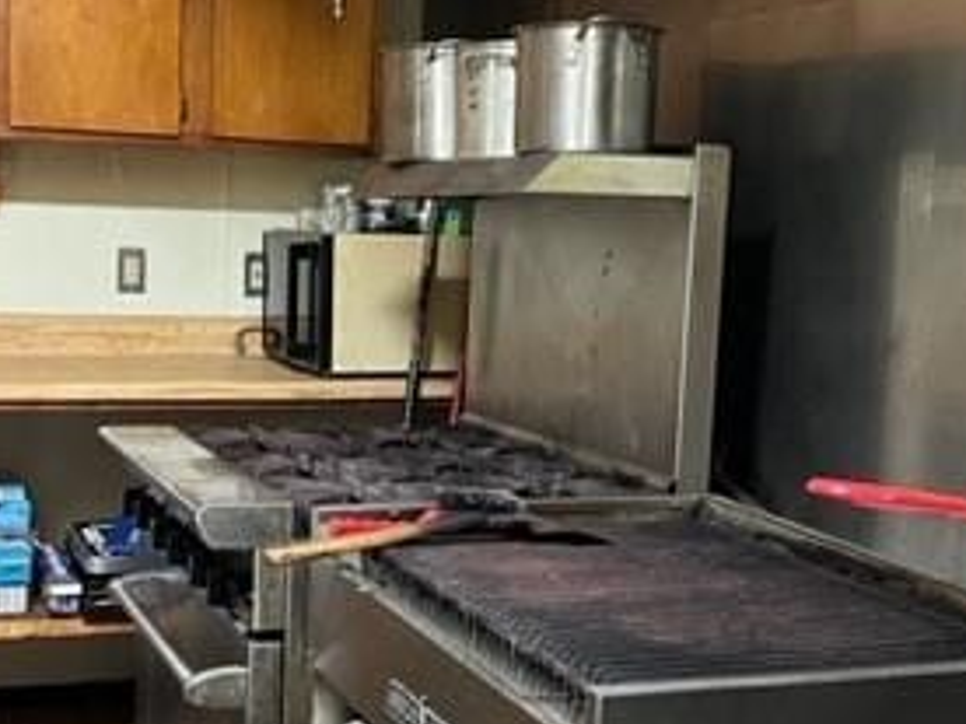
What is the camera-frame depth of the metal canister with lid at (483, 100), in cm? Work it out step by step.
Edges: (487, 40), (487, 161)
True size across the view ≈ 21.4 cm
Size in pixels = 161 - 40 = 121 px
Focal length ≈ 1630 px
Depth = focal length · true size / size in pixels = 1630 · 21.4 / 121 = 288.3 cm
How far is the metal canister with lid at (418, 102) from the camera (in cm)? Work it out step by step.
Edges: (420, 41), (419, 164)
True size across the view ≈ 22.9 cm
Size in pixels = √((420 - 419)² + (164 - 41)²) = 123 px
Depth = focal length · true size / size in pixels = 1630 · 22.9 / 123 = 303.5 cm
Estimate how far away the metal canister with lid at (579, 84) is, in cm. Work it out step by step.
Edges: (516, 83), (658, 83)
True size across the view ≈ 22.3 cm
Size in pixels = 658 - 516 = 142 px
Depth = focal length · true size / size in pixels = 1630 · 22.3 / 142 = 256.0 cm
